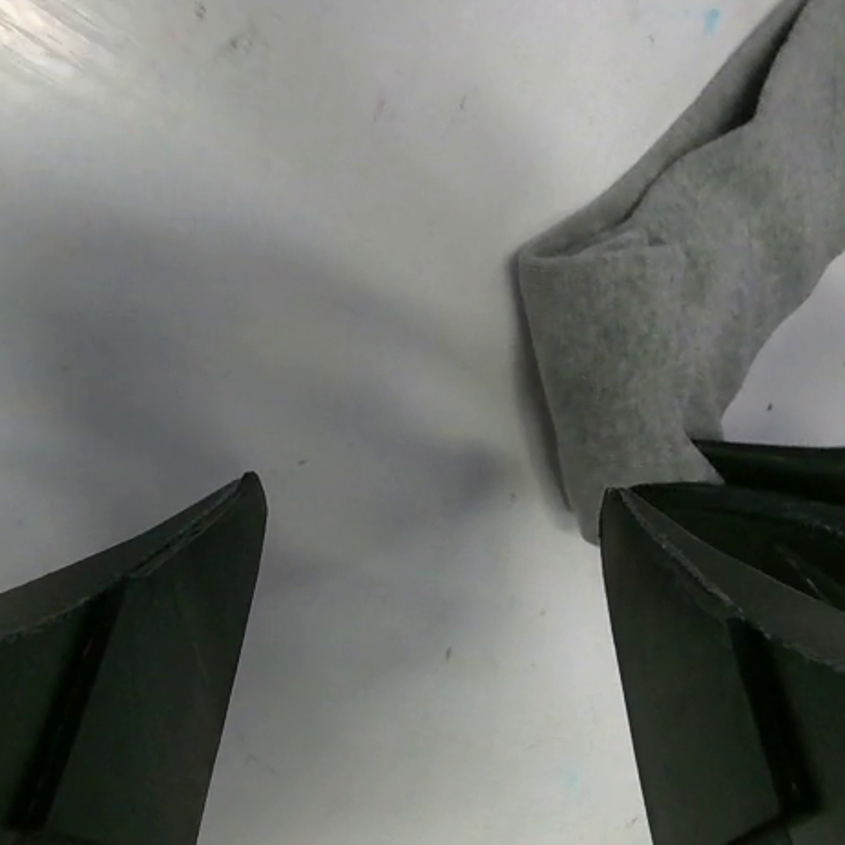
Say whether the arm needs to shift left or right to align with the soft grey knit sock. right
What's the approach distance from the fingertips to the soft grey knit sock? about 5.0 cm
